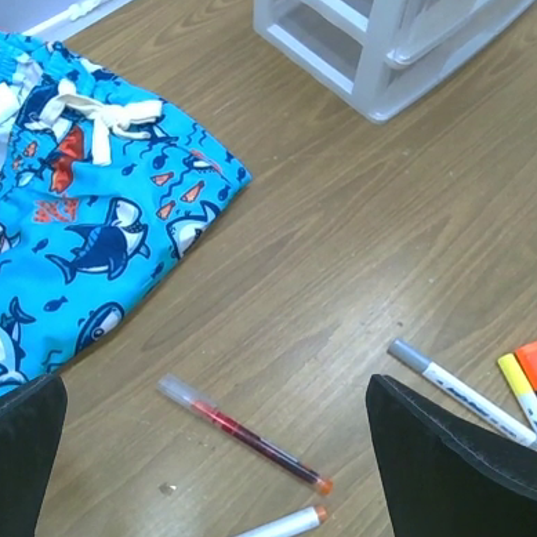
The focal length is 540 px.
Relative to my fingers, the red pen near <170, 385> is on my left.
The left-right offset of the white pen near <421, 365> with respect to the end effector is 14.2 cm right.
The distance separating the white organiser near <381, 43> from the fingertips is 37.4 cm.
The approach depth from the fingertips to the white pen near <421, 365> is about 14.7 cm.
